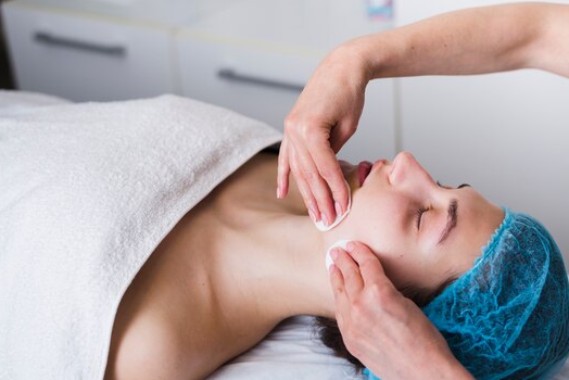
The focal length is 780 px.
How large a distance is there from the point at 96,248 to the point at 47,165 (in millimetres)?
202

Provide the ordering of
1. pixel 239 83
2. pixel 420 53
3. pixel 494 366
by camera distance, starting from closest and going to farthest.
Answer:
pixel 494 366
pixel 420 53
pixel 239 83

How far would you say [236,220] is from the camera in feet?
4.43

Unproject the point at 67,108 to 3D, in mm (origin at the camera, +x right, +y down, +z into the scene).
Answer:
(-408, -154, 1465)

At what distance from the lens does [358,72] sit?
3.97 ft

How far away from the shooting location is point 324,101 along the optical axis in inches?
45.5

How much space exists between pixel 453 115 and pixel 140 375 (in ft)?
3.50

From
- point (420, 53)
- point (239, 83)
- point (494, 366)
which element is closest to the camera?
point (494, 366)

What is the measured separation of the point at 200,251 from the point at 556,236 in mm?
1018

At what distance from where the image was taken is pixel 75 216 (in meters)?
1.17

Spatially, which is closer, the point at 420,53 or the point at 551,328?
the point at 551,328

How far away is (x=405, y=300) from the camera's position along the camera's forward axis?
1005 millimetres

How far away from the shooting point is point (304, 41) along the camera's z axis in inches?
78.2

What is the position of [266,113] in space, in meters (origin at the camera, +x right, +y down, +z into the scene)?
(-0.05, -0.21, 2.13)

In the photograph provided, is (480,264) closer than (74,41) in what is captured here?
Yes

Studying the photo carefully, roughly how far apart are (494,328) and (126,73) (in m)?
1.53

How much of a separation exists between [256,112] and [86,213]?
3.35ft

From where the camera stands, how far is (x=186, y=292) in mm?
1208

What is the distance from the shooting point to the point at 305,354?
1296mm

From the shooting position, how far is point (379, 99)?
1.93m

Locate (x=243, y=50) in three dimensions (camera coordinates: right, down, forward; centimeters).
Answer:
(-11, -37, 205)

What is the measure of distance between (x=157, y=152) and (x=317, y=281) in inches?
13.8

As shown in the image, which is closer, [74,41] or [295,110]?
[295,110]
